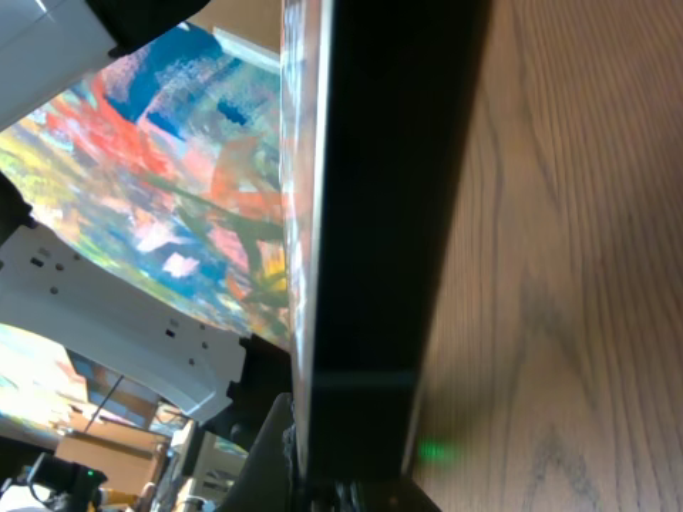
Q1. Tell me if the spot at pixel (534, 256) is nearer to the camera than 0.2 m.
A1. Nope.

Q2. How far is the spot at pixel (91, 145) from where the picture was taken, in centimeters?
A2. 98.5 cm.

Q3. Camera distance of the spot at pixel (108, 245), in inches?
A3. 51.2 in.

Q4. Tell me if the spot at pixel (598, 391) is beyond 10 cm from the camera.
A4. Yep.

